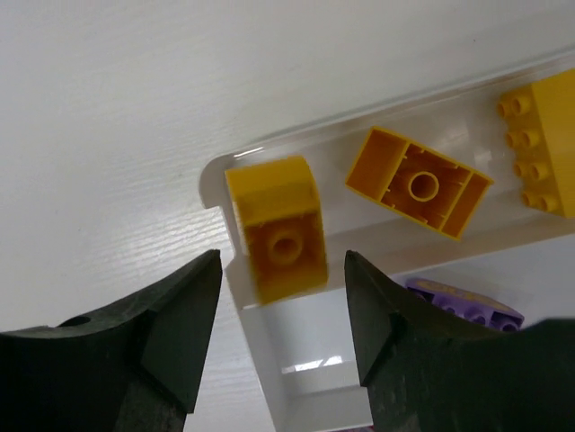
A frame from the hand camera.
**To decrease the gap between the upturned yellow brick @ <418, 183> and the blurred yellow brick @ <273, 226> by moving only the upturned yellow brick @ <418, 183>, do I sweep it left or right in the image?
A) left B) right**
A

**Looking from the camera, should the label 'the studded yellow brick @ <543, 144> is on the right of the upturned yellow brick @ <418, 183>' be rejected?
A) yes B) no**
B

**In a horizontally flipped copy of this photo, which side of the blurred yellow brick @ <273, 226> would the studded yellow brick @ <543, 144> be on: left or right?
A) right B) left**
B

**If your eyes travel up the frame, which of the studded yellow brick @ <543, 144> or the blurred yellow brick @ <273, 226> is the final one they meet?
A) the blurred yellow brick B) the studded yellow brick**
B

